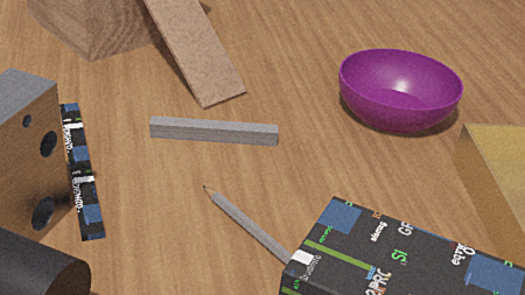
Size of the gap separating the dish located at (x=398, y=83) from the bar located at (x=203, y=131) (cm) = 6
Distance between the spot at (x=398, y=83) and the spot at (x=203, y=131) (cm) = 18
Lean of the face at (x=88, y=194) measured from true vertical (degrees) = 90
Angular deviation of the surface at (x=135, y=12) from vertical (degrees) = 0
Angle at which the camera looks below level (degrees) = 35
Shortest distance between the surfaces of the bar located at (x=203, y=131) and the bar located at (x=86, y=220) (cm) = 4
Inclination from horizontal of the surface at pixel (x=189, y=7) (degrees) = 37
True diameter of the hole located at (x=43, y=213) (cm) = 2
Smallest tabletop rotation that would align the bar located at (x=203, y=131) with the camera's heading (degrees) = 86
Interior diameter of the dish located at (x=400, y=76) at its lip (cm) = 9
